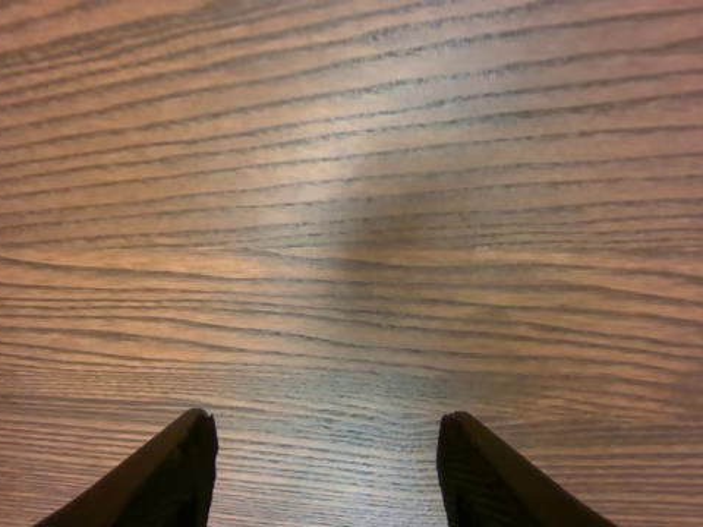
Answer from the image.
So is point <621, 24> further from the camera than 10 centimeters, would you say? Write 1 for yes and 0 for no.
1
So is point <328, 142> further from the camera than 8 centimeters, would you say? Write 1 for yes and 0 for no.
1
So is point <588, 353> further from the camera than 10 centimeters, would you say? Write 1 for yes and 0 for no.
1
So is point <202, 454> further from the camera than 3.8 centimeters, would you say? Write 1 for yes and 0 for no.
1
